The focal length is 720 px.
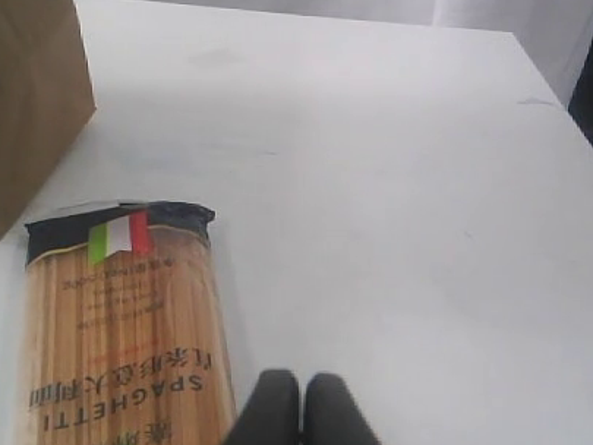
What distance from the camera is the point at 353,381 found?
32.5 cm

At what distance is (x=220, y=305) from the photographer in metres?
0.360

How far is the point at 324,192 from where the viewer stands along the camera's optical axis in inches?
17.81

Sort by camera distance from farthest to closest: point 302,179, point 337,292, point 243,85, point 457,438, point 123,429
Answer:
1. point 243,85
2. point 302,179
3. point 337,292
4. point 457,438
5. point 123,429

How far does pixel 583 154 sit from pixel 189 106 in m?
0.288

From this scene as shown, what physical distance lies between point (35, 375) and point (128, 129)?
24.3 centimetres

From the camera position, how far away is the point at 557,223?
445 mm

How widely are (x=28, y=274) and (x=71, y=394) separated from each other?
0.292 feet

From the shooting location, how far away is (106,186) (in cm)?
43.8

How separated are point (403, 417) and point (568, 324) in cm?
11.5

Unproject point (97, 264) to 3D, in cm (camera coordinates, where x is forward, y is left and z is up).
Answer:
(33.7, 9.3, -1.9)

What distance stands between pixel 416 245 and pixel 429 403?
11.8 cm

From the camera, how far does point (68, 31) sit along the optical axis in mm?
434

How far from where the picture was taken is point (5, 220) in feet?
1.292

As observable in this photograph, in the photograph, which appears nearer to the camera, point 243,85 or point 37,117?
point 37,117

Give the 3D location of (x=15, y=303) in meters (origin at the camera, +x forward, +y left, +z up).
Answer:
(0.348, 0.135, -0.039)

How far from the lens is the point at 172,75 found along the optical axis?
1.874 feet

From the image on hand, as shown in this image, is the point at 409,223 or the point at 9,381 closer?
the point at 9,381

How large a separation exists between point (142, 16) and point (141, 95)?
161 mm

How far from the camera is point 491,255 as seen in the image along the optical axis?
0.413 metres

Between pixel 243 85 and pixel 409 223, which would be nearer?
pixel 409 223

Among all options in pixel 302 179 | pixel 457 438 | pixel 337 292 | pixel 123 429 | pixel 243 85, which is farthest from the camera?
pixel 243 85

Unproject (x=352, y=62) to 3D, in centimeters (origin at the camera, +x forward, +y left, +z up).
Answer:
(62.5, -4.8, 13.8)
